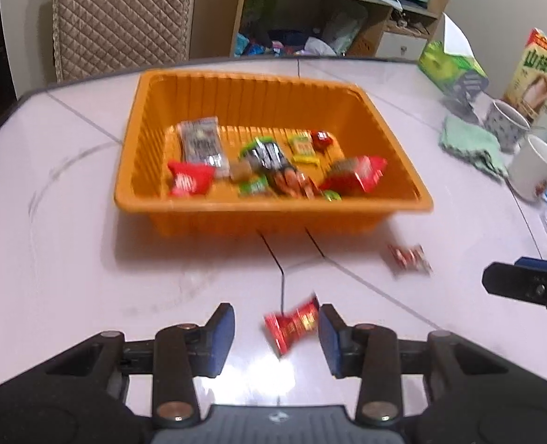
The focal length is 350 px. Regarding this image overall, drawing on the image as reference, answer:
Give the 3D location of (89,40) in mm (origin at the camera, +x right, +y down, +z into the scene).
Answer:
(-560, -552, 849)

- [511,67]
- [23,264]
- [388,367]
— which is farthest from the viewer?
[511,67]

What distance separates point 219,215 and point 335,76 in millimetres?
430

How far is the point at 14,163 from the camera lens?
321 mm

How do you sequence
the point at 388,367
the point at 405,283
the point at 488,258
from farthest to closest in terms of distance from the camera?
the point at 488,258, the point at 405,283, the point at 388,367

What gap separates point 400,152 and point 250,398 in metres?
0.278

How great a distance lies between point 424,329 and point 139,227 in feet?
0.927

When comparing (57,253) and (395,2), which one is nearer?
(57,253)

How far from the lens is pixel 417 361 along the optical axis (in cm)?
8.8

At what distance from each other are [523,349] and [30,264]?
508mm

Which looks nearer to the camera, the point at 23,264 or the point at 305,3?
the point at 23,264

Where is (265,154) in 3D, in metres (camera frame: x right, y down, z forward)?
(-0.008, -0.072, 0.367)

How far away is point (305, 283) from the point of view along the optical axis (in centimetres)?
30.5

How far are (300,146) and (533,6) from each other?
1.167 meters

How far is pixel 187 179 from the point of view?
30.9 cm

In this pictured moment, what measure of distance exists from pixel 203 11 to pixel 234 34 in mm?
293

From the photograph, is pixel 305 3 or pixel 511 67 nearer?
pixel 511 67

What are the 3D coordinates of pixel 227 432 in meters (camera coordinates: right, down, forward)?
(-0.008, 0.038, 0.054)

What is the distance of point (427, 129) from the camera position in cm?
53.7

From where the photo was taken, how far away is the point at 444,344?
0.083m

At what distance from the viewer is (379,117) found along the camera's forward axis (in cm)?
38.4

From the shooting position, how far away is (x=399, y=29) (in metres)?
1.172

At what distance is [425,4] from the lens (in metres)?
1.190
